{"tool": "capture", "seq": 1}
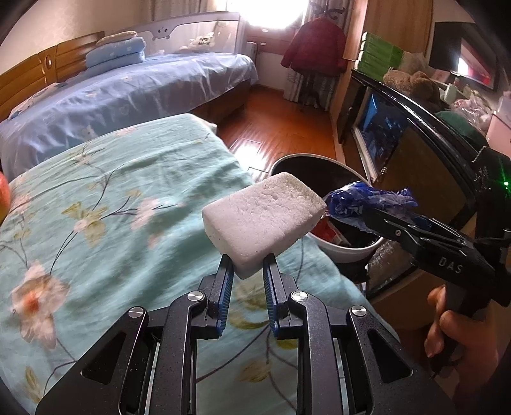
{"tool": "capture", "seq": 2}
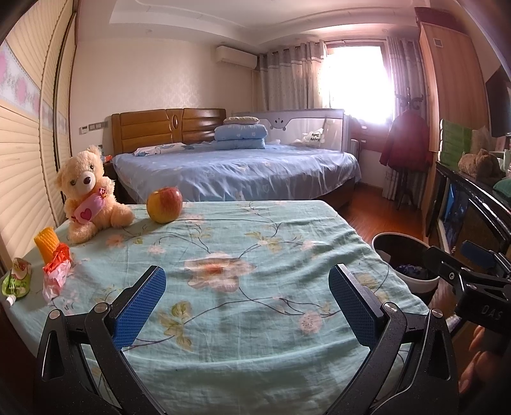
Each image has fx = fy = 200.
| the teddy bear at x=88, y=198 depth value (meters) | 0.335 |
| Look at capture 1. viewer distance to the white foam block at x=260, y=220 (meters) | 0.118 |
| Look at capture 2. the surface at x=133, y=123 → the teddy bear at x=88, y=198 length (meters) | 2.185 |
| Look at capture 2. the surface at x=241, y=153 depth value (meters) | 1.572 |
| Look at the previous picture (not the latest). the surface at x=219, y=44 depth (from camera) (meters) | 1.300 |
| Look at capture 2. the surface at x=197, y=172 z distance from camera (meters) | 0.678 |
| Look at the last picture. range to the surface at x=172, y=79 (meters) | 2.179 |
